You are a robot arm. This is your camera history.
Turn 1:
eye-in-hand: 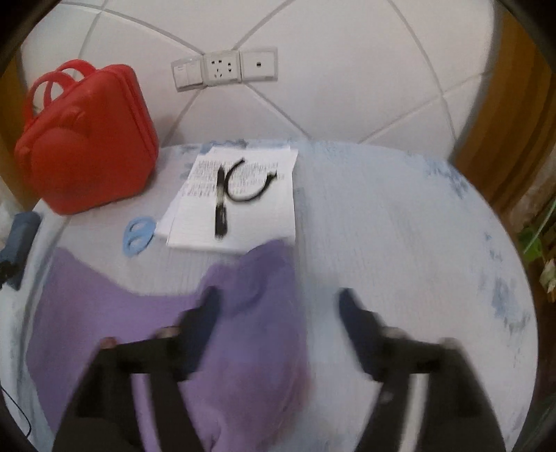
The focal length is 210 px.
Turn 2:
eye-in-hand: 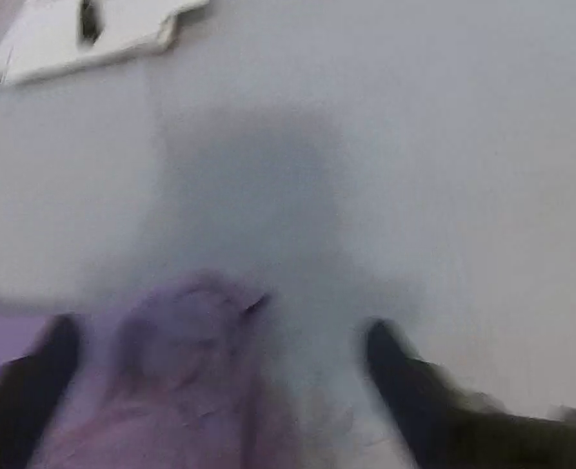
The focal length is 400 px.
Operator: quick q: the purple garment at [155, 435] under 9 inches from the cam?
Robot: Yep.
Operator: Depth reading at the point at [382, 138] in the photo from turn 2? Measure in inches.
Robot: 7.4
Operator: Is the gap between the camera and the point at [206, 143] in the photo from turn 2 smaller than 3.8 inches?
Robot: Nope.
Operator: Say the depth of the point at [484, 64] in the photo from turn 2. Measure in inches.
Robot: 7.6
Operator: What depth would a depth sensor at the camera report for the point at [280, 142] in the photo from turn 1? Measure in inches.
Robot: 15.3
